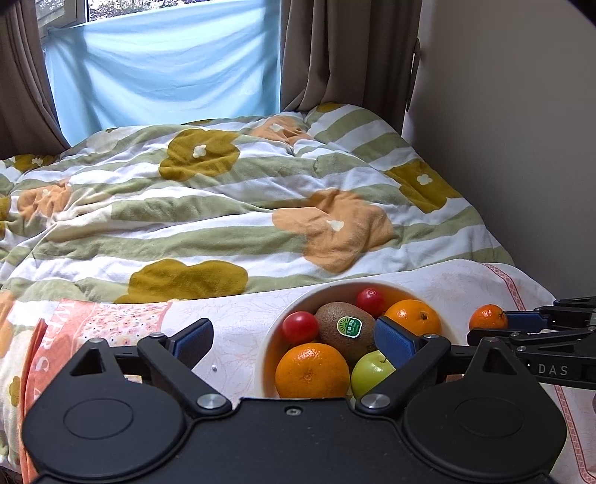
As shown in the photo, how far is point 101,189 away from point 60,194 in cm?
16.4

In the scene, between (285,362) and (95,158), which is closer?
(285,362)

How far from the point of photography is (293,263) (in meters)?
0.557

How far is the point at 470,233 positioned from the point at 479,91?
0.604m

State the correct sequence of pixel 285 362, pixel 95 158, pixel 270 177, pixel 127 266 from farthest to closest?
pixel 95 158, pixel 270 177, pixel 127 266, pixel 285 362

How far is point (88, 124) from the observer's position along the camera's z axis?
1.007 metres

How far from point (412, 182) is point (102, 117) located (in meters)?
1.422

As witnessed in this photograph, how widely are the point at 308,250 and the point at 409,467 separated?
545 mm

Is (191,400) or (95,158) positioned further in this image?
(95,158)

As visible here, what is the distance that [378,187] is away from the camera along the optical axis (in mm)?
706

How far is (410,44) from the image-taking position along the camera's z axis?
0.877 metres

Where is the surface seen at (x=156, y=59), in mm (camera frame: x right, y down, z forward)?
(-629, -917, 913)

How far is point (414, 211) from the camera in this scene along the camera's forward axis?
0.689 meters

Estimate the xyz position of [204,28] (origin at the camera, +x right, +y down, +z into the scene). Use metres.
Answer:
(-0.396, -1.032, 0.873)

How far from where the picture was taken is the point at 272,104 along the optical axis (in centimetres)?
122.7

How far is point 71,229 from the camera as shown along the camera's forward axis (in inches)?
22.47

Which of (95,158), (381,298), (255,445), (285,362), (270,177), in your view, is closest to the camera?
(255,445)

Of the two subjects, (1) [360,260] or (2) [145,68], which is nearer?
(1) [360,260]

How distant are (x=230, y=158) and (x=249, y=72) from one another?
2.302ft

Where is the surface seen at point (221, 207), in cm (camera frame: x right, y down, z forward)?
(-17.7, -12.6, 65.9)

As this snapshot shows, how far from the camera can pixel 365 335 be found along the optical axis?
225 mm

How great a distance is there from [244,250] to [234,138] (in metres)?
0.408

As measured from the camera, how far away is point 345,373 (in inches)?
7.90
